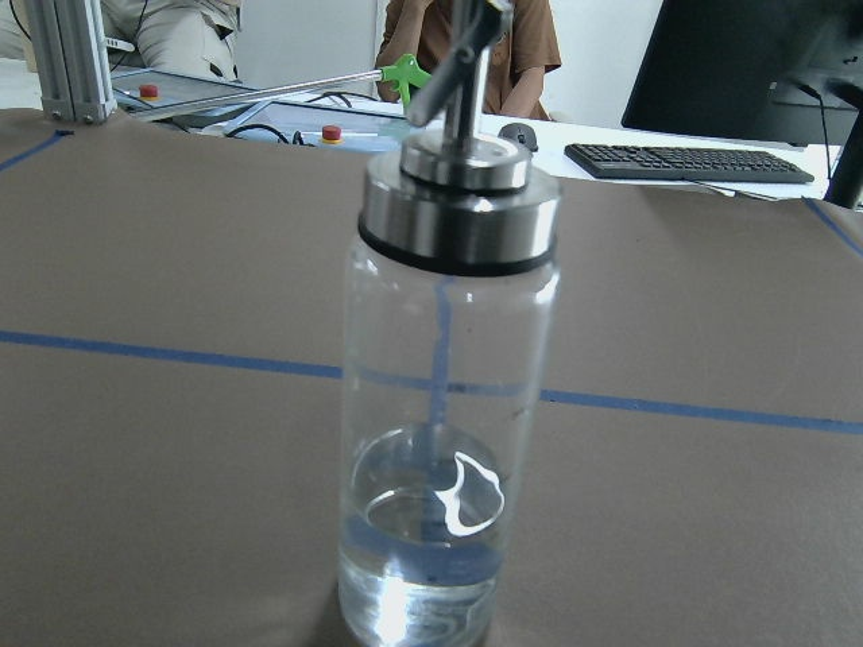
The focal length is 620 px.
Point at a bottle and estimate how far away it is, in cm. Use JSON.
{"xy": [453, 270], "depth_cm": 14.6}
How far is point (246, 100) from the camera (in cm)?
104.8
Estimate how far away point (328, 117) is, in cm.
107.0
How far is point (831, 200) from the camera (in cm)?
79.3
